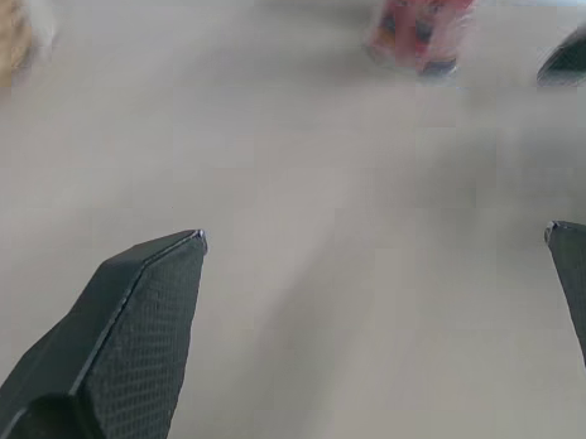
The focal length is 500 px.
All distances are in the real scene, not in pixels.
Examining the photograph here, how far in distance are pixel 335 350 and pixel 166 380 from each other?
0.12 meters

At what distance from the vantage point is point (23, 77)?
32.0 cm

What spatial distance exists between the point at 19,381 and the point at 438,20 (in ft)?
1.16

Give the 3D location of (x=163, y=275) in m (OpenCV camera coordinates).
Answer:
(-0.020, 0.009, 0.080)

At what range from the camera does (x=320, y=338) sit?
199mm

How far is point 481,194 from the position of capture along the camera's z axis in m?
0.28

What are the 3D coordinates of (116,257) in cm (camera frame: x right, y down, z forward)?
(-2.7, 0.6, 7.9)

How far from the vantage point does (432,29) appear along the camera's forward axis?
1.146 ft

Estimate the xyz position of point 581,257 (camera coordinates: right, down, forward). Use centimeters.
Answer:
(5.3, 0.7, 8.6)

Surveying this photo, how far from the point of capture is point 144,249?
0.276 feet

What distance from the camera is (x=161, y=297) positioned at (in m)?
0.08

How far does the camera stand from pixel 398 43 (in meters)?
0.37

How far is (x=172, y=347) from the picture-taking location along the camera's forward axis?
8.2 centimetres

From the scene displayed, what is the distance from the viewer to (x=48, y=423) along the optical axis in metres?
0.06
